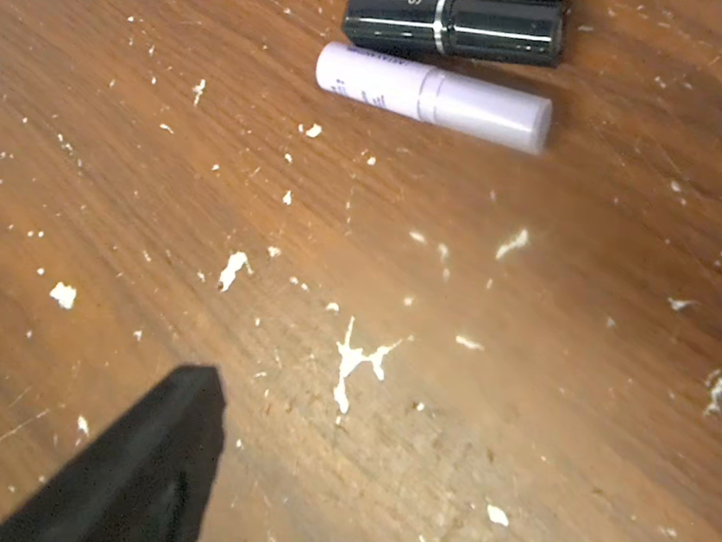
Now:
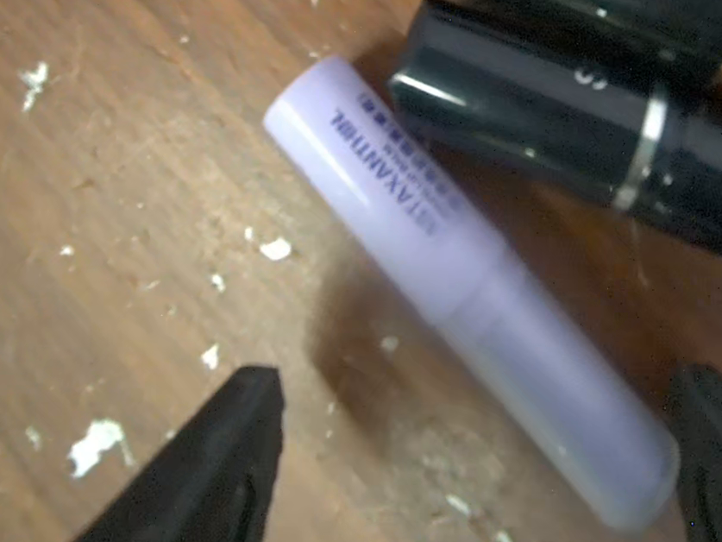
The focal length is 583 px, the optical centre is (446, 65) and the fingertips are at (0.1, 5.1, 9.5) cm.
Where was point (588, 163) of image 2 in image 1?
[425, 33]
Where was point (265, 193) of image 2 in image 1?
[305, 106]
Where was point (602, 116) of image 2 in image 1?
[423, 11]
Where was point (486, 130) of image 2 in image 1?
[387, 33]
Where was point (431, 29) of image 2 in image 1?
out of view
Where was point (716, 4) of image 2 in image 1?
out of view
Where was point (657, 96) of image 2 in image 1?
out of view
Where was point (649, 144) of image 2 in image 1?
[439, 15]
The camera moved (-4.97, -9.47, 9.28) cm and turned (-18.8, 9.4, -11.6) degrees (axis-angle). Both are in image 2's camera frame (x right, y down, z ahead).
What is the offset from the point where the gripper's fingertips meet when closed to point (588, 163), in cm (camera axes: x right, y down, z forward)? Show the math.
In image 1: (425, 33)
Lens distortion: small
With the camera's turn undone = (425, 33) rotated by (18.8, -9.4, 11.6) degrees = (350, -186)
Parallax in y = -186 - 163 = -349 px
Pixels from centre = -186 - 65 = -251 px
Depth = (focal length * move down - pixels from centre * move ahead) / parallax = (583 * (-9.47) - (-251) * 9.28) / (-349) = (-5521.01 - (-2329.28)) / (-349) = -3191.73 / (-349) = 9.1 cm
Right of the camera = (x - centre x) * depth / focal length = (588 - 446) * 9.1 / 583 = 2.2 cm
Down from the camera = (y - centre y) * depth / focal length = (163 - 65) * 9.1 / 583 = 1.5 cm
From the fingertips = (right, down, depth) - fingertips = (2.2, 1.5, 9.1) - (0.1, 5.1, 9.5) = (2.1, -3.6, -0.4) cm
Between the fingers? no
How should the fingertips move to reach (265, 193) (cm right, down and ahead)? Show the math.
In image 1: (305, 106)
Lens distortion: small
With the camera's turn undone = (305, 106) rotated by (18.8, -9.4, 11.6) degrees = (205, -135)
Parallax in y = -135 - 193 = -328 px
Pixels from centre = -135 - 65 = -200 px
Depth = (focal length * move down - pixels from centre * move ahead) / parallax = (583 * (-9.47) - (-200) * 9.28) / (-328) = (-5521.01 - (-1856)) / (-328) = -3665.01 / (-328) = 11.2 cm
Right of the camera ~ -3.5 cm
Down from the camera ~ 2.3 cm
From the fingertips = (right, down, depth) - fingertips = (-3.5, 2.3, 11.2) - (0.1, 5.1, 9.5) = (-3.6, -2.8, 1.7) cm
Between the fingers? no
